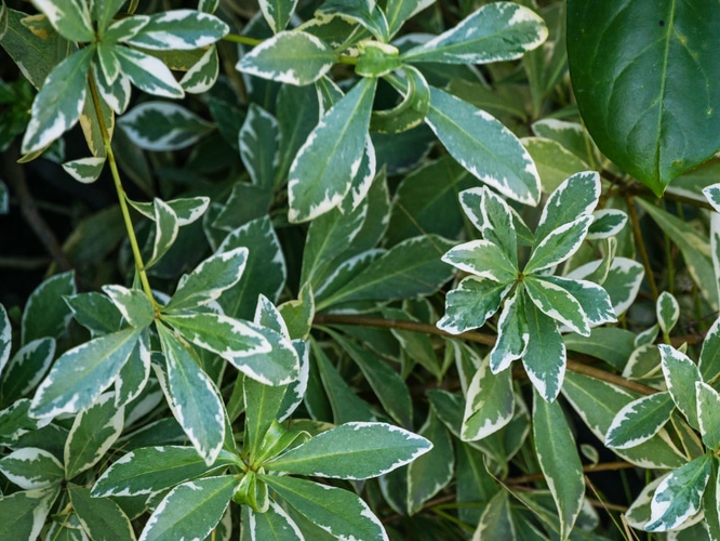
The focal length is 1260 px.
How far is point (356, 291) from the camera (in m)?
0.555
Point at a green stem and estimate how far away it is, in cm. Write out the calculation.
Location: (120, 194)
Opposite edges: (90, 75), (157, 313)
Apparent size = √((157 - 90)² + (313 - 75)²) = 247 px
True size ≈ 8.7 cm
Depth = focal length × true size / apparent size = 1260 × 8.7 / 247 = 44.4 cm
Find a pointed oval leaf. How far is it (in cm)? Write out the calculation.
Location: (351, 451)
Opposite edges: (265, 464), (429, 443)
Apparent size = √((429 - 265)² + (464 - 443)²) = 165 px
True size ≈ 5.9 cm
Depth = focal length × true size / apparent size = 1260 × 5.9 / 165 = 45.1 cm
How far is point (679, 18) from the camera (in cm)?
48.3
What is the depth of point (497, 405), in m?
0.503
